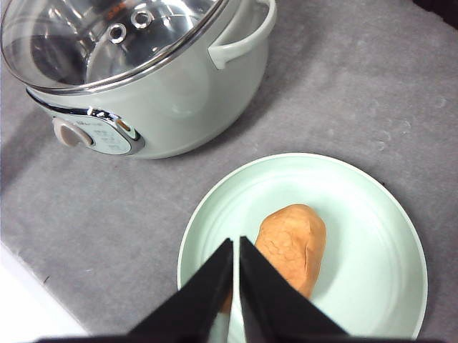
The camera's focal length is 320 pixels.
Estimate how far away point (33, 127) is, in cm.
45.1
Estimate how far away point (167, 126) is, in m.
0.295
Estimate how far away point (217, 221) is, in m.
0.316
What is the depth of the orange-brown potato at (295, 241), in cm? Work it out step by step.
Physical span ≈ 5.3 cm
Edges: (272, 214), (319, 267)
Apparent span = √((319 − 272)² + (267 − 214)²) = 71 px
Depth = focal length × physical span ÷ apparent span = 320 × 5.3 ÷ 71 = 23.9 cm
